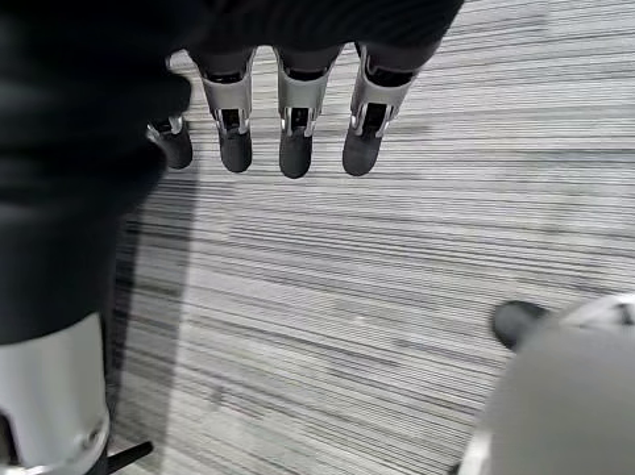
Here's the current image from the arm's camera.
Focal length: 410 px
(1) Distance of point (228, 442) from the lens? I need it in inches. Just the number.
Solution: 27.7
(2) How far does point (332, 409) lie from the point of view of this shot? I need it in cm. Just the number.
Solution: 64.3
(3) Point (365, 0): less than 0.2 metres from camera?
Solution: Yes.
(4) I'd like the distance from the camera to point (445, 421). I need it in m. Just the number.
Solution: 0.588
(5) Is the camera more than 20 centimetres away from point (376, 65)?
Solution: No.
